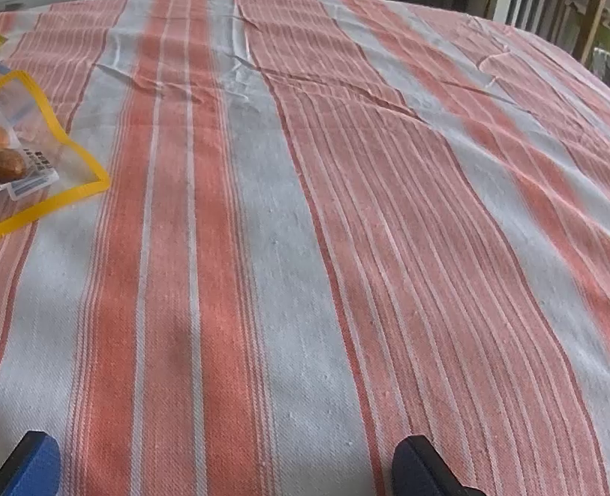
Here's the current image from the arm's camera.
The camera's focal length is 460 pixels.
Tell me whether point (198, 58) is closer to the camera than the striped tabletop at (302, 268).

nope

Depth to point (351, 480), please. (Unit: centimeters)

12 centimeters

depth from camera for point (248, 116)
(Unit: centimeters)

24 centimeters

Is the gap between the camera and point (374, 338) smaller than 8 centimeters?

nope

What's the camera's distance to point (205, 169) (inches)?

8 inches

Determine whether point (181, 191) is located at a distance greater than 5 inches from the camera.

yep

